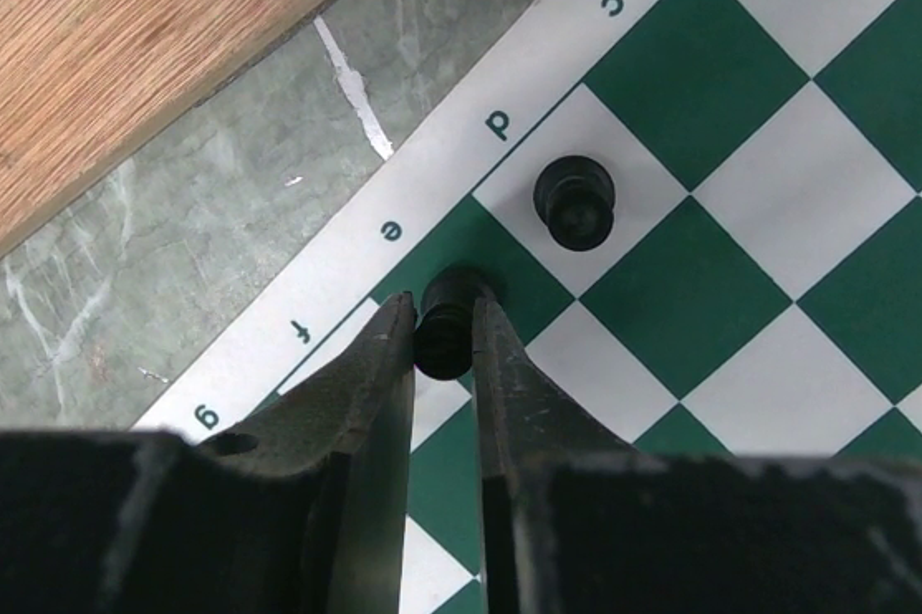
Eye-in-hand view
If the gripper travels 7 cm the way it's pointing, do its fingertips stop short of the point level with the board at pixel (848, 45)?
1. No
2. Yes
1
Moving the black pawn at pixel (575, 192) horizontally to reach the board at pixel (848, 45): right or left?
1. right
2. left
1
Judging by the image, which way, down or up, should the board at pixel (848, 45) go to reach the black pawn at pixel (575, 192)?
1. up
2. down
2
